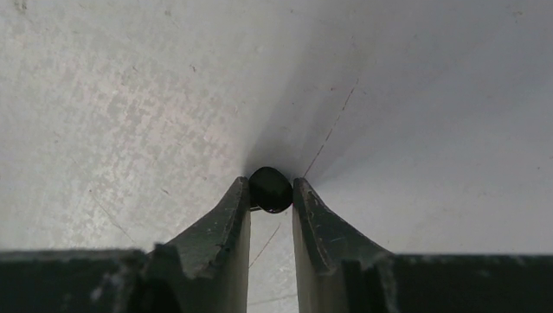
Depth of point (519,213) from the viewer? about 157 millimeters
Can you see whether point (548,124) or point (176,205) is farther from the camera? point (176,205)
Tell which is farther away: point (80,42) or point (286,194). point (286,194)
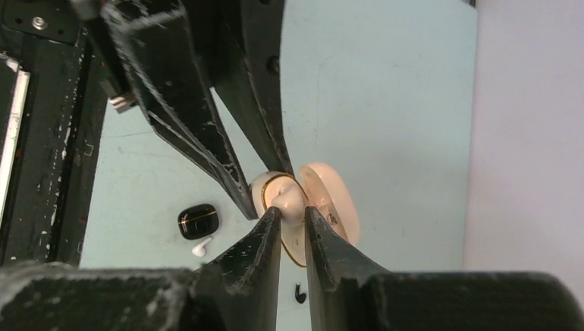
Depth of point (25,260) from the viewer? about 373 millimeters
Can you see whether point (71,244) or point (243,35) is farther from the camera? point (71,244)
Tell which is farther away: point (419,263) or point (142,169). point (419,263)
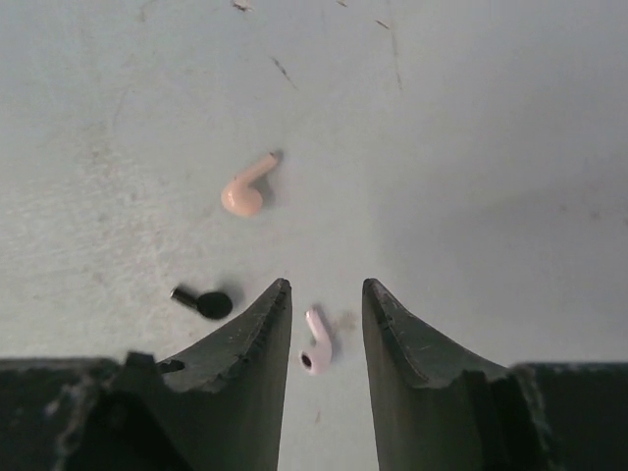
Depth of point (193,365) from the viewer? about 77 millimeters
